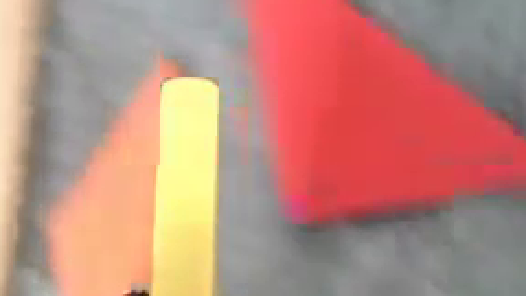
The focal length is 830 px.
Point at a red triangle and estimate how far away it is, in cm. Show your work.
Position in the image: (376, 113)
Opposite edges: (280, 198), (400, 40)
Span in the image = √((400 − 280)² + (198 − 40)²) = 198 px
True span ≈ 4.8 cm
Distance = focal length × true span ÷ span in the image = 830 × 4.8 ÷ 198 = 20.1 cm
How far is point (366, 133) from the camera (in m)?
0.206
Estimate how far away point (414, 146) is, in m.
0.207
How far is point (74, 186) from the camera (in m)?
0.205
